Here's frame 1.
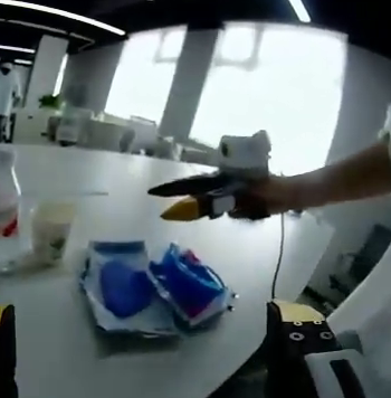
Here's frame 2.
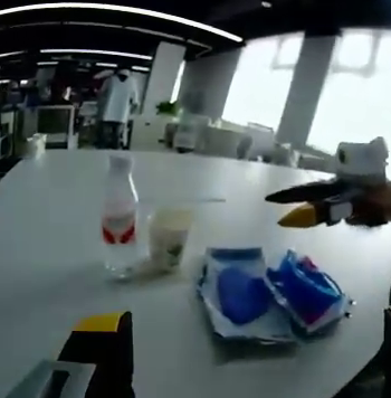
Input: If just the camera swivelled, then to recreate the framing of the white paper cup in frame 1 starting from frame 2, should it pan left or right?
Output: right
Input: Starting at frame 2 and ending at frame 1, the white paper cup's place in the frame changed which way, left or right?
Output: left
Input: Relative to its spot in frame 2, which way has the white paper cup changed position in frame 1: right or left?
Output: left
